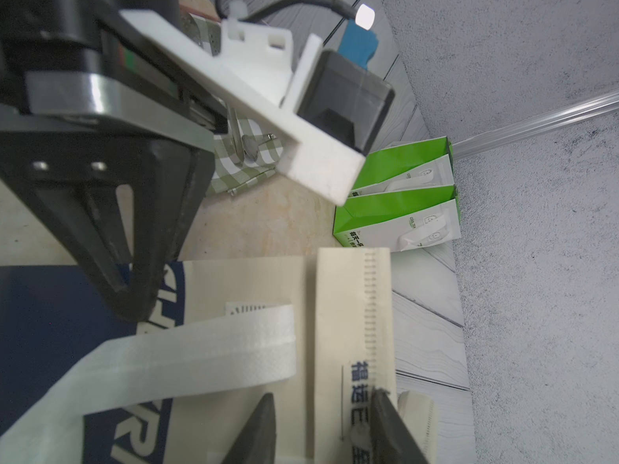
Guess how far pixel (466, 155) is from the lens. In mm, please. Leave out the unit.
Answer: 680
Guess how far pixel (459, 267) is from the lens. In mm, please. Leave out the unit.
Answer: 598
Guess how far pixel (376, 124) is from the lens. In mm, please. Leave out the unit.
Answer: 97
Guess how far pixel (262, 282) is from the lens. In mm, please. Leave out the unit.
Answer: 108
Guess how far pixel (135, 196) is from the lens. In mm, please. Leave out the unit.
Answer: 104
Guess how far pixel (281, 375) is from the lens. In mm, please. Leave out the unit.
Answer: 92
